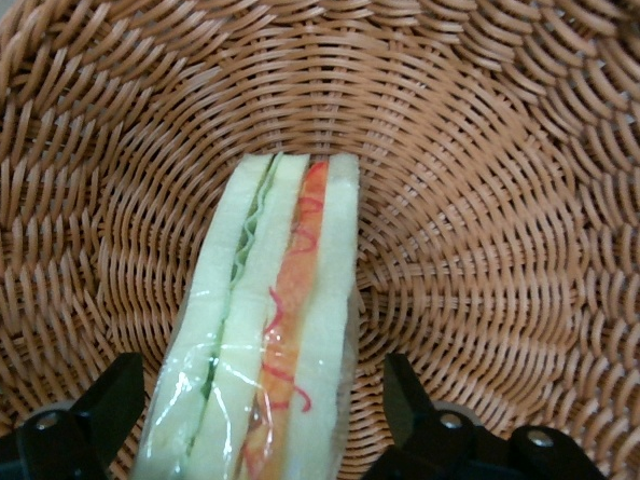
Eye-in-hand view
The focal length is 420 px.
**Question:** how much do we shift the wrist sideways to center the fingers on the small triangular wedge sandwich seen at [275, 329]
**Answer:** right 0.2 inches

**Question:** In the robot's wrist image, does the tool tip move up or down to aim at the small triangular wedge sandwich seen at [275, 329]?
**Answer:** up

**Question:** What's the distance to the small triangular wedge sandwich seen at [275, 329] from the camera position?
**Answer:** 4.7 inches

